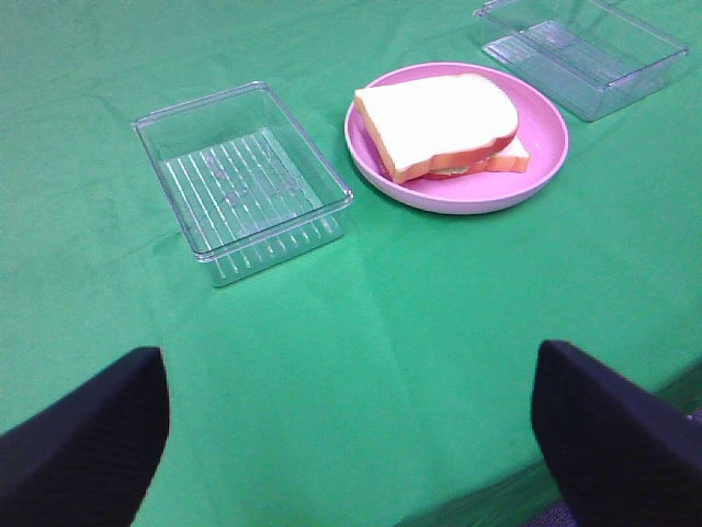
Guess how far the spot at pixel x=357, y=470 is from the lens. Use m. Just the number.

0.346

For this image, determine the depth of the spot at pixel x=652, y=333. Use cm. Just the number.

40.9

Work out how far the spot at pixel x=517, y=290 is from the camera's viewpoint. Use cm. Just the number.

43.4

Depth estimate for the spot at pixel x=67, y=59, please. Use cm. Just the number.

65.7

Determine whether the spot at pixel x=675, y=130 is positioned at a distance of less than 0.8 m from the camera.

yes

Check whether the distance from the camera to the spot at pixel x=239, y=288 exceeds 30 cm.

yes

